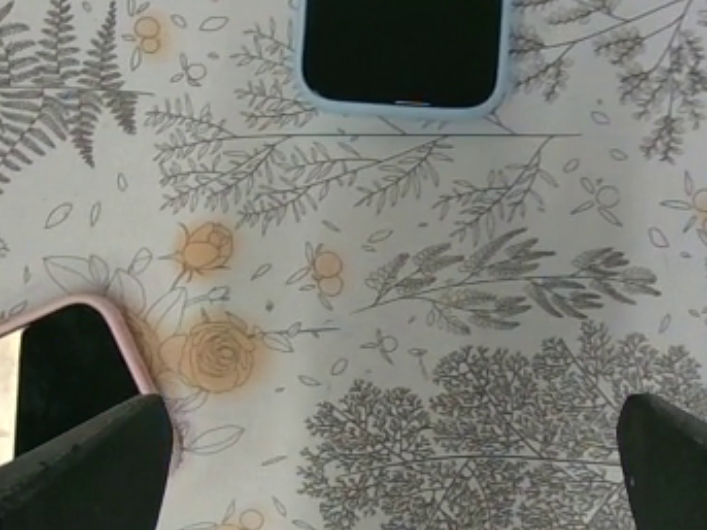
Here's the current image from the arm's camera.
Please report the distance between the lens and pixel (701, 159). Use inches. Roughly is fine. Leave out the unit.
12

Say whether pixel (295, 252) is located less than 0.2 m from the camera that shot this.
no

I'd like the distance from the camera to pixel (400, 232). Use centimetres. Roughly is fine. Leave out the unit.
30

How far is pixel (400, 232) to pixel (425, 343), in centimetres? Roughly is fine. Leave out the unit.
4

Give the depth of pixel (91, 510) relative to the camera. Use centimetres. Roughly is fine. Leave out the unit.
11

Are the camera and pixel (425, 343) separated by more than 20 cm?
yes

